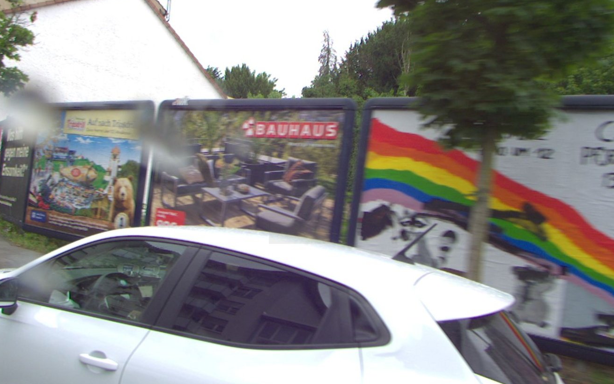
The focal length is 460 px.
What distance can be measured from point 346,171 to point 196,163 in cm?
278

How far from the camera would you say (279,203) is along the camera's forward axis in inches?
280

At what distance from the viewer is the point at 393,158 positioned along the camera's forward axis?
6.49 metres

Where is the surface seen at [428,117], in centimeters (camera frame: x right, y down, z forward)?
(108, -64, 431)

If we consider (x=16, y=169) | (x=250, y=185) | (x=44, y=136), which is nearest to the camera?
(x=250, y=185)

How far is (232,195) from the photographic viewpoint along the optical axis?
754 centimetres

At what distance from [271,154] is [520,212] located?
353 centimetres

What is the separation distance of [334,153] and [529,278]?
2.94 meters

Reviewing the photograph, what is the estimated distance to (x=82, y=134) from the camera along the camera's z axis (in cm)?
944

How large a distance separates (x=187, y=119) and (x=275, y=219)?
2.47 metres

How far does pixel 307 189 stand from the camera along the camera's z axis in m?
6.97

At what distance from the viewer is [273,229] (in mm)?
7138

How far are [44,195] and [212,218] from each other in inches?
187

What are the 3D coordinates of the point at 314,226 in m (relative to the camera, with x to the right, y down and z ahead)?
(0.09, 0.50, 6.84)

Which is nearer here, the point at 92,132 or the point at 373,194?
the point at 373,194

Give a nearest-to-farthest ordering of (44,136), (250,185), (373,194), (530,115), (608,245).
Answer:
(530,115) → (608,245) → (373,194) → (250,185) → (44,136)

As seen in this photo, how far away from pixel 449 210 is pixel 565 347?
1943 millimetres

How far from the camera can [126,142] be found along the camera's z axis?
876 cm

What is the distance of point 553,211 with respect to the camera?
5.64 meters

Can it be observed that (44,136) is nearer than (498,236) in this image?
No

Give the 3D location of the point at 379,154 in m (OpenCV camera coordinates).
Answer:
(0.98, -0.49, 6.55)

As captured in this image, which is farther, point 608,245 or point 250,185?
point 250,185

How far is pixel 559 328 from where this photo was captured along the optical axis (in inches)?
216
